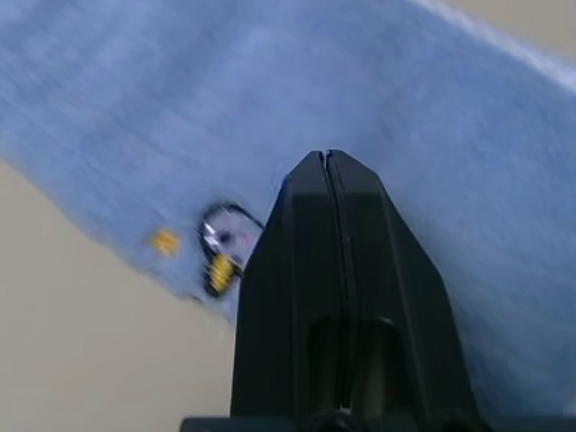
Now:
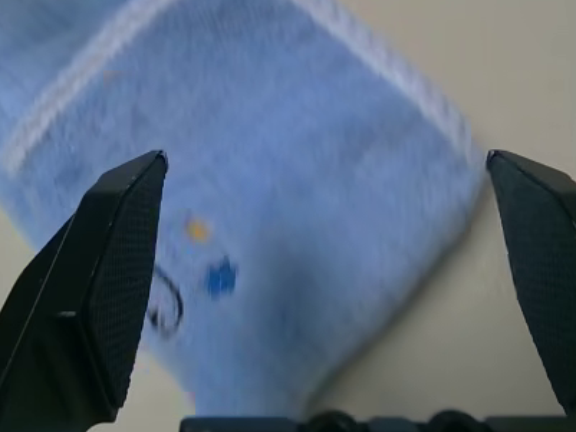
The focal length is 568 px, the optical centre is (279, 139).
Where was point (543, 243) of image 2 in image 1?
on the gripper
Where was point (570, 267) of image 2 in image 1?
on the gripper
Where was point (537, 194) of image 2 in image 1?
on the gripper
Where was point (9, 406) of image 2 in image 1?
on the gripper
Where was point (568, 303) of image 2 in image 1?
on the gripper
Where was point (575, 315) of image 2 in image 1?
on the gripper
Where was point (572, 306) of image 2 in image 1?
on the gripper
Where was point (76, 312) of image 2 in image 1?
on the gripper
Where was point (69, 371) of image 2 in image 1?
on the gripper
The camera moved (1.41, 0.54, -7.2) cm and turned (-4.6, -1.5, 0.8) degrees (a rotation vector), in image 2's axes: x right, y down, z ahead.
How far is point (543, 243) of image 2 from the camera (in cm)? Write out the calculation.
Same point in image 1: it moves with the camera, so can't triangulate
Estimated depth ~ 9.9 cm
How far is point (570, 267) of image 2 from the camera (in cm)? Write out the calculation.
Same point in image 1: it moves with the camera, so can't triangulate
Estimated depth ~ 8.8 cm
